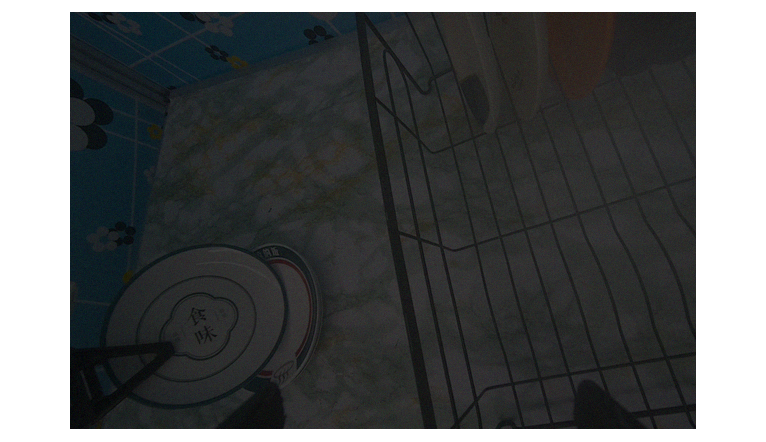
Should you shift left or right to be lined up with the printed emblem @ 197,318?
Left
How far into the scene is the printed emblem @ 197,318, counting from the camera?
38.2cm
